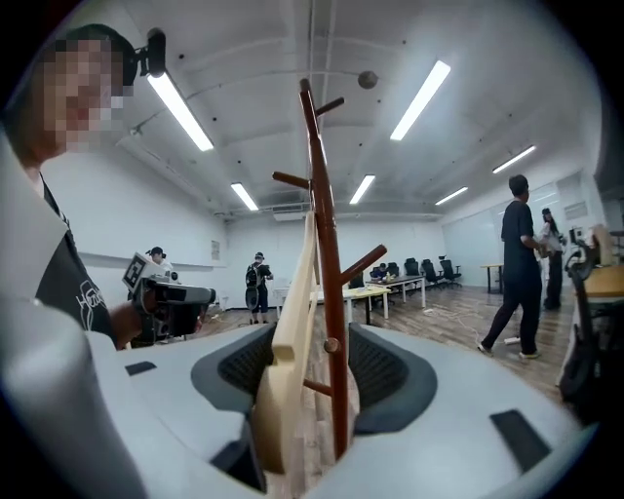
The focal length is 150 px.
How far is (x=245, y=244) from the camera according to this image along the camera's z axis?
448.3cm

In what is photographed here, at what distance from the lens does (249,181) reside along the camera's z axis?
3.129m

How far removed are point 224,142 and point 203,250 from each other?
8.547 ft

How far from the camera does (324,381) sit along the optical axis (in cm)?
118.9

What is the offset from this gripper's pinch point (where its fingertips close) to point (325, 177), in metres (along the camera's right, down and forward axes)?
(0.031, -0.187, 0.149)

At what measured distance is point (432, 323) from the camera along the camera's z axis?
196.6cm

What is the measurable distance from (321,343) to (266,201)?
379.9 cm

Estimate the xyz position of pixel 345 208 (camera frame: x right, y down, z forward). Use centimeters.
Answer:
(102.8, -130.5, 438.0)

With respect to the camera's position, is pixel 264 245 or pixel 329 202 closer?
pixel 329 202

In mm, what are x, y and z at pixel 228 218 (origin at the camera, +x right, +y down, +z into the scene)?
(-2758, -1043, 4426)

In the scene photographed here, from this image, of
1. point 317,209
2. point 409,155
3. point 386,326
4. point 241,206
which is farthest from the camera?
point 241,206

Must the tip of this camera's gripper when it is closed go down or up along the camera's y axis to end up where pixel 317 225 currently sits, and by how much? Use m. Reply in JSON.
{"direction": "up", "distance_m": 0.094}

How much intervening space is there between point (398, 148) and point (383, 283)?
2.957 m

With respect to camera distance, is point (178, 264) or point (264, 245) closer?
point (178, 264)

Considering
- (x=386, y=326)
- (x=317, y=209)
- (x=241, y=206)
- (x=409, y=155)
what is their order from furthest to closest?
(x=241, y=206) → (x=409, y=155) → (x=386, y=326) → (x=317, y=209)

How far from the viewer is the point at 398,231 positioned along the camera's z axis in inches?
184.74

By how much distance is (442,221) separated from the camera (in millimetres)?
4577

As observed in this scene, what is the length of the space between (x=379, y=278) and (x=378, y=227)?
2.094 metres

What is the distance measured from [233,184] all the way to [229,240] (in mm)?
2639

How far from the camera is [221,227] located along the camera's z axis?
419.8cm

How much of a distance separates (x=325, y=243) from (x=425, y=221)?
6.364 meters

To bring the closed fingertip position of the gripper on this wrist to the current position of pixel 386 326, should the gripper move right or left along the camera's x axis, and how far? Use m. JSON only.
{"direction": "right", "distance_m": 1.311}

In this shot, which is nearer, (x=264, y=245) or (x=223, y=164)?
(x=223, y=164)

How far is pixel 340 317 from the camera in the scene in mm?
222

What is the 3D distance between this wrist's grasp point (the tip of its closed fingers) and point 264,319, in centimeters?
351.4

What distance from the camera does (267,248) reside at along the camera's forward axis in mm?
4494

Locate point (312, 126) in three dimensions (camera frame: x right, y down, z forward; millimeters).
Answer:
(0, -272, 266)
